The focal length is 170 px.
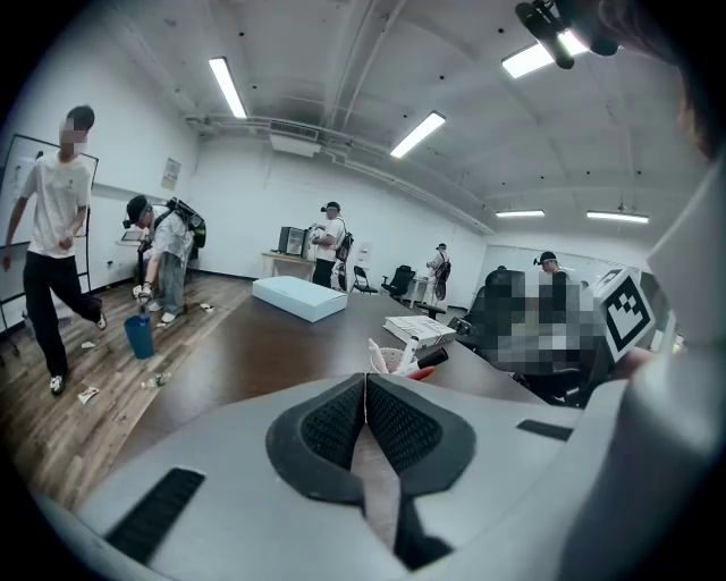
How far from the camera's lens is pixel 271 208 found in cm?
325.2

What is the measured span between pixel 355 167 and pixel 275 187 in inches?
71.20

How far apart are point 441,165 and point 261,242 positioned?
15.194ft

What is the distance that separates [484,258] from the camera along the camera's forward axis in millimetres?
5063

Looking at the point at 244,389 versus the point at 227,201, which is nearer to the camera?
the point at 244,389

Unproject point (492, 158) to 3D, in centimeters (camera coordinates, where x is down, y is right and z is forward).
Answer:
(-275.1, 268.7, 254.5)

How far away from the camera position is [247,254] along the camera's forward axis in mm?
3284

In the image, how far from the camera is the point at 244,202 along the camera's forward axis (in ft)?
9.95

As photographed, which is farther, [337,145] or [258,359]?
[337,145]

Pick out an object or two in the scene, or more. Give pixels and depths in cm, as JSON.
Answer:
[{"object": "holder", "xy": [390, 361], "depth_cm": 27.8}]

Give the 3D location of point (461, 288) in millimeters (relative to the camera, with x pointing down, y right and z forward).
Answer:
(-25, 3165, 5169)

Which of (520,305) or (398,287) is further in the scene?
(398,287)

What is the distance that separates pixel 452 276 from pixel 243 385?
557.5 centimetres

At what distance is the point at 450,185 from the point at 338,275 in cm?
398.3

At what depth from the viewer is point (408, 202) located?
4093mm

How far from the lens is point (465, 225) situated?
185.47 inches

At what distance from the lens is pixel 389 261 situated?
428.5 centimetres

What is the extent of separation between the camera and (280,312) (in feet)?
1.80
